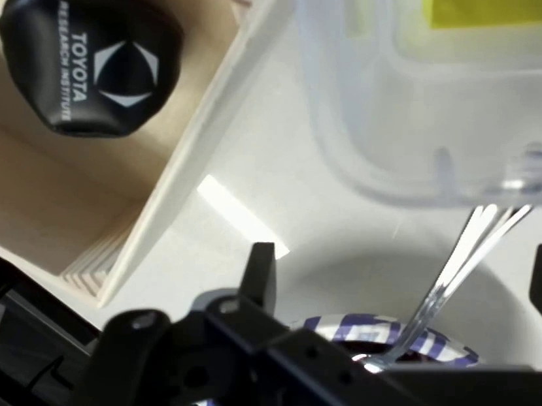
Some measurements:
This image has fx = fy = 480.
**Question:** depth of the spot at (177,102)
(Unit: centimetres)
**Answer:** approx. 20.2 centimetres

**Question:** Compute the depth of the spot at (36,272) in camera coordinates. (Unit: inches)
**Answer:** approx. 7.0 inches

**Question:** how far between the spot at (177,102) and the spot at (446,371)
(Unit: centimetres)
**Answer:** approx. 15.2 centimetres

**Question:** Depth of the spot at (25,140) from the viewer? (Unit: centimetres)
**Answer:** approx. 22.3 centimetres

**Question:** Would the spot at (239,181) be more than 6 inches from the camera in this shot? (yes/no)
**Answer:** yes

